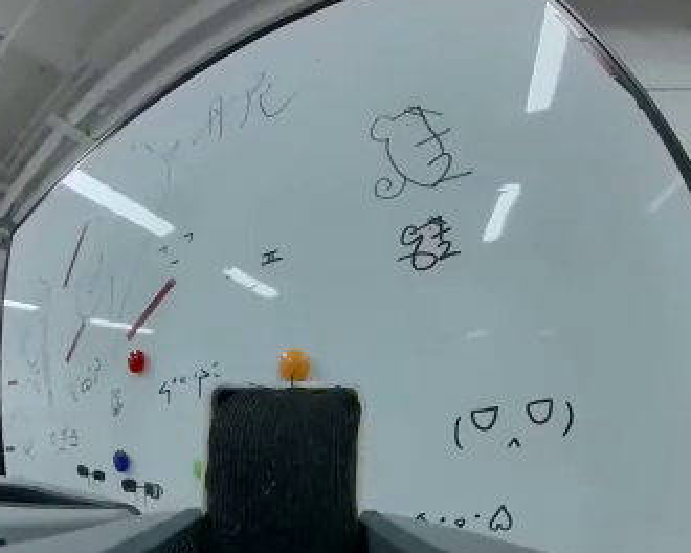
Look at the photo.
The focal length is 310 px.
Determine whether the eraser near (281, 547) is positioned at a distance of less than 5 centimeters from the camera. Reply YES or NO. NO
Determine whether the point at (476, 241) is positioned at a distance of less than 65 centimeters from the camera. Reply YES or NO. YES
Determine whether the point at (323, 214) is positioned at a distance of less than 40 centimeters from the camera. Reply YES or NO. YES
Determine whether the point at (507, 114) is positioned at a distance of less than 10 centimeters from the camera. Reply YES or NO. NO
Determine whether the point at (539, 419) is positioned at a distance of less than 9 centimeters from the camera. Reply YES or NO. NO
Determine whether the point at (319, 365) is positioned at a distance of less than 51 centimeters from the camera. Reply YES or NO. YES
